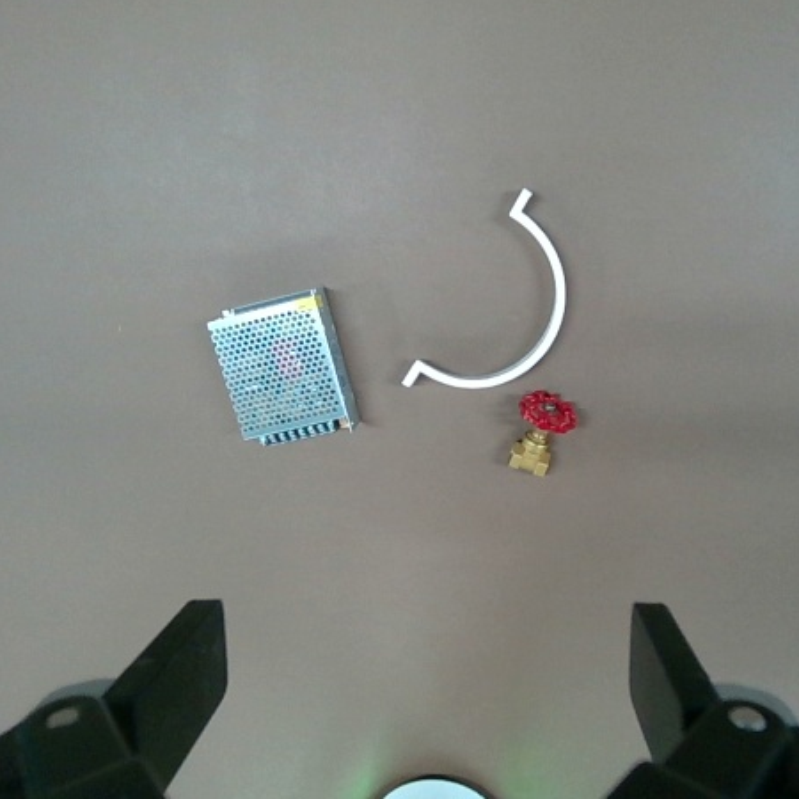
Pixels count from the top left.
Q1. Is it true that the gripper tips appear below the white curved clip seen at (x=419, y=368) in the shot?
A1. yes

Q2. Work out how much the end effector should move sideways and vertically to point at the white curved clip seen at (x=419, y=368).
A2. 1.4 inches to the left; 1.3 inches up

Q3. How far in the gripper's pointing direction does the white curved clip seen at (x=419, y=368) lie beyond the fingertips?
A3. 17.4 inches

